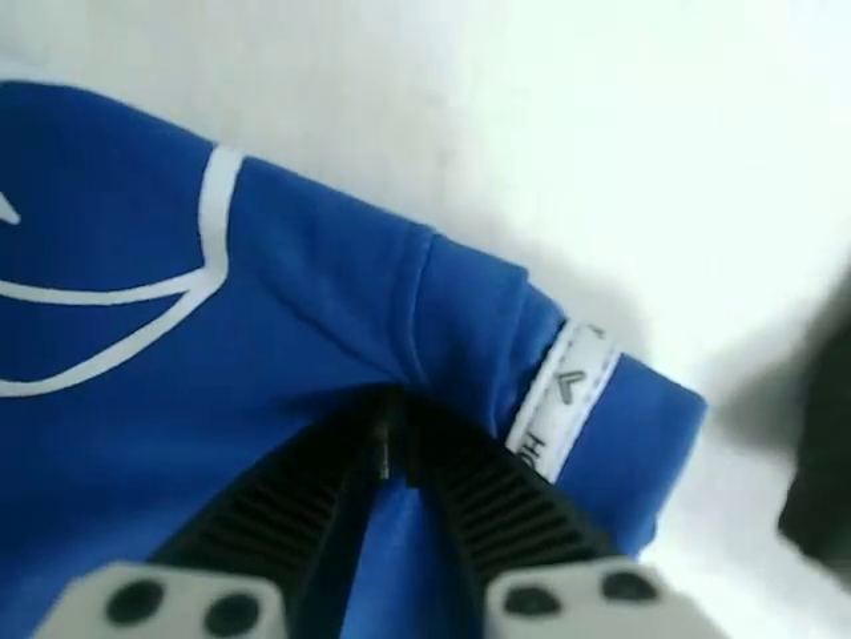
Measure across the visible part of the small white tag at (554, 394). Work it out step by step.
Actual size ≈ 1.2 cm
Endpoints: (533, 383), (589, 413)
Apparent size = √((589 − 533)² + (413 − 383)²) = 64 px
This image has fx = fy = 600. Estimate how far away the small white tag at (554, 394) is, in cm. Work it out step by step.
Distance = focal length × actual size / apparent size = 600 × 1.2 / 64 = 11.2 cm
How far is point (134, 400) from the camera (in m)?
0.119
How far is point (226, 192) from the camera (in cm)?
10.5
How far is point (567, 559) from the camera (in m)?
0.084
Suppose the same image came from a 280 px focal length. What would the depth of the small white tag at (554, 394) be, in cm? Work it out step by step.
Distance = focal length × actual size / apparent size = 280 × 1.2 / 64 = 5.2 cm
